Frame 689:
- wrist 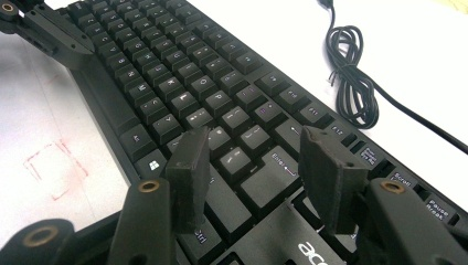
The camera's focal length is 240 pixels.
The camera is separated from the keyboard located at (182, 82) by 18 centimeters.
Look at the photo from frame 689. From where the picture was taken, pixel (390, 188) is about 6 centimeters away.
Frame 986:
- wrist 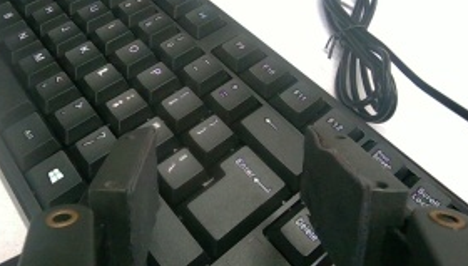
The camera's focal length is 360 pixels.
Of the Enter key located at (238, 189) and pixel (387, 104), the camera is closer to the Enter key located at (238, 189).
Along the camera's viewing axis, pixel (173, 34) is 18 centimeters out.
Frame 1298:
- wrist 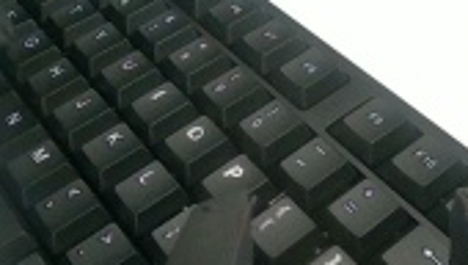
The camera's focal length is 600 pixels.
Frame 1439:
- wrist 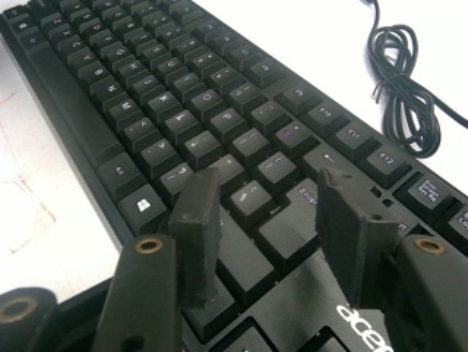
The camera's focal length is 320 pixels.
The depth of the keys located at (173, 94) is 18 centimeters.
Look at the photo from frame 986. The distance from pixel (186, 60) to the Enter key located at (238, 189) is 7 centimeters.
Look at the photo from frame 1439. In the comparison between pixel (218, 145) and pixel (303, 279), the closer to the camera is pixel (303, 279).
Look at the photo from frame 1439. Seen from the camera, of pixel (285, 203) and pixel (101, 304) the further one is pixel (285, 203).
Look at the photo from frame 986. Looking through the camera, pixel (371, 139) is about 15 centimeters away.
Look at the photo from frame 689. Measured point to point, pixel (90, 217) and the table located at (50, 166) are 5 centimeters apart.
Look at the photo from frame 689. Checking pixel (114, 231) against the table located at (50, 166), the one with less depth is pixel (114, 231).
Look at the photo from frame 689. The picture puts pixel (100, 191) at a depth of 15 centimeters.
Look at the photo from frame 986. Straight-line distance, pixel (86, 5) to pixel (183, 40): 6 centimeters.
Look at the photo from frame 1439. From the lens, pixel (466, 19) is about 25 centimeters away.
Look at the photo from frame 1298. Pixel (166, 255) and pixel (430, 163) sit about 7 centimeters from each other.
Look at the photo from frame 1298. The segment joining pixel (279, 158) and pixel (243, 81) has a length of 3 centimeters.
